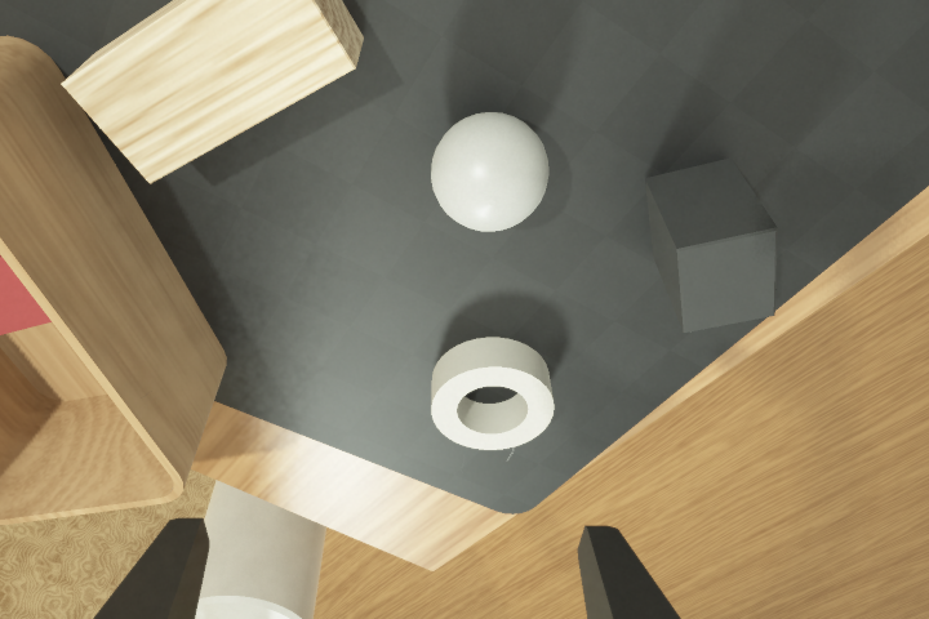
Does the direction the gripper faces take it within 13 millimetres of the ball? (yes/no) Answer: No.
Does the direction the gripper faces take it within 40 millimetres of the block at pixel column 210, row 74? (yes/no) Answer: No.
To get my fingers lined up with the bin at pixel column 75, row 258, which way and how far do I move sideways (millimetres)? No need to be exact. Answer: left 109
